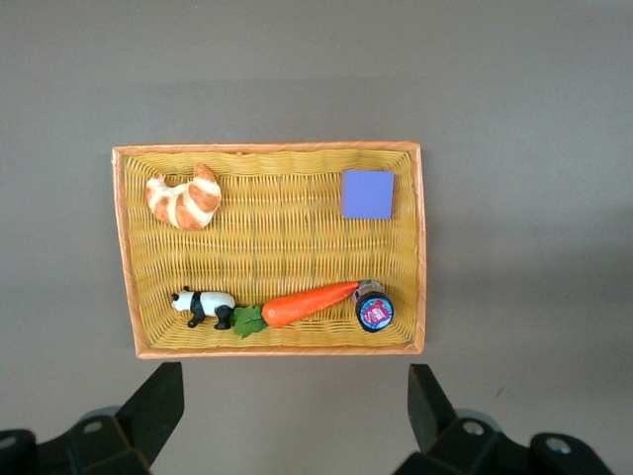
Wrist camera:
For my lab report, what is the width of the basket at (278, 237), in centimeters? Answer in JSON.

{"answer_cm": 27.7}

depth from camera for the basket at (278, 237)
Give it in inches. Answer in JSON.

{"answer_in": 22.0}

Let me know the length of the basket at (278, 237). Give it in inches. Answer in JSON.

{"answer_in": 15.6}

